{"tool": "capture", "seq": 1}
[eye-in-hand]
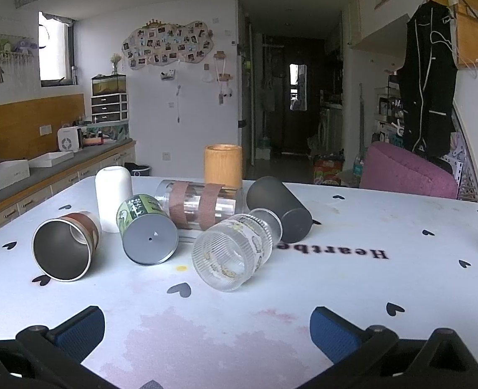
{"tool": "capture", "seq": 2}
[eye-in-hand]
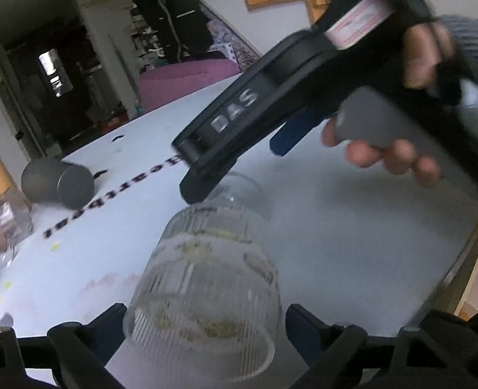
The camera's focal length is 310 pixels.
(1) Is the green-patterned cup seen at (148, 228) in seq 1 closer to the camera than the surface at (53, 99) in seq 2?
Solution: Yes
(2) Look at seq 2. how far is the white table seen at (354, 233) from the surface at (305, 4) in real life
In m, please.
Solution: 0.66 m
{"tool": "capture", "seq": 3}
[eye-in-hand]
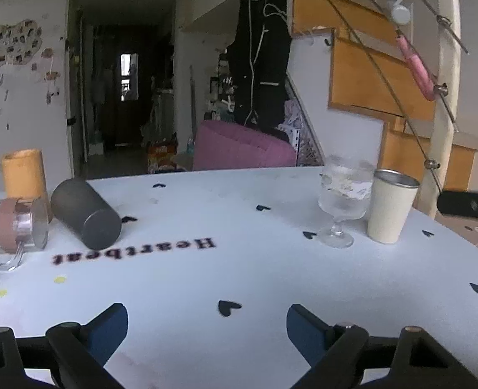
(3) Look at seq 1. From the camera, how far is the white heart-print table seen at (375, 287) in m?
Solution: 0.35 m
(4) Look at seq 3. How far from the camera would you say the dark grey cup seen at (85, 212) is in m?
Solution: 0.35 m
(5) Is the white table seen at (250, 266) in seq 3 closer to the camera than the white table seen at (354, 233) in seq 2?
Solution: No
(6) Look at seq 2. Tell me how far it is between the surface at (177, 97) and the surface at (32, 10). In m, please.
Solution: 2.93 m
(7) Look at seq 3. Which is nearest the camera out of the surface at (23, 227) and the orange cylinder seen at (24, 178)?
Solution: The surface at (23, 227)
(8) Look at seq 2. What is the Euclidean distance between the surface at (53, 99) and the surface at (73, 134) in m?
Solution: 0.60 m
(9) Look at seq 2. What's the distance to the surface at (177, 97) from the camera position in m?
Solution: 1.17 m
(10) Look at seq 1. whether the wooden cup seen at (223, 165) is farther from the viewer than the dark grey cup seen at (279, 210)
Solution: Yes
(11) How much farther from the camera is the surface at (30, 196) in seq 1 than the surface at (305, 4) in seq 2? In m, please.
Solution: 0.92 m
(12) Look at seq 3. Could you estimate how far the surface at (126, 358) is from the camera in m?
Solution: 0.21 m
